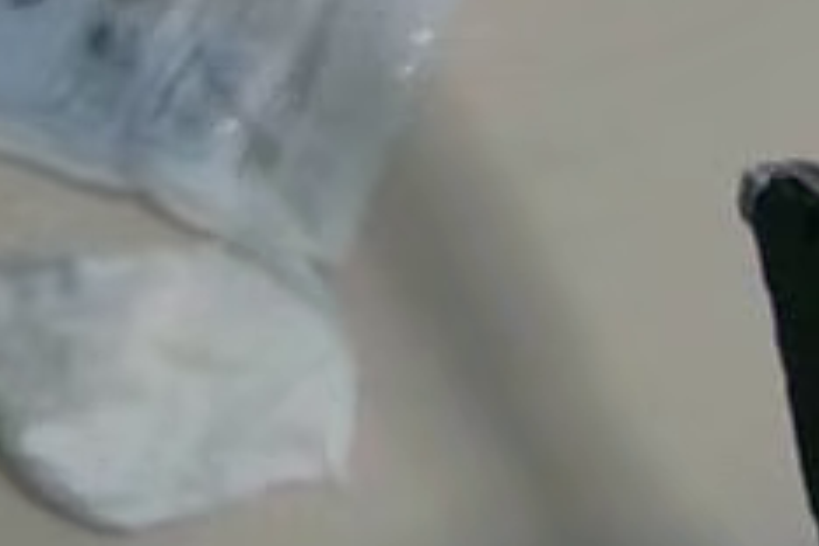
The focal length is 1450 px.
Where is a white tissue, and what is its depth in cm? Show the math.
Position in the image: (152, 390)
Edge pixels: (103, 257), (115, 530)
Apparent size = sqrt((115 - 103)^2 + (530 - 257)^2) = 273 px
True size ≈ 9.0 cm
Depth = focal length * true size / apparent size = 1450 * 9.0 / 273 = 47.8 cm
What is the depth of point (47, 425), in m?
0.455
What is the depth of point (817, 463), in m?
0.100
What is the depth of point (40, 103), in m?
0.529
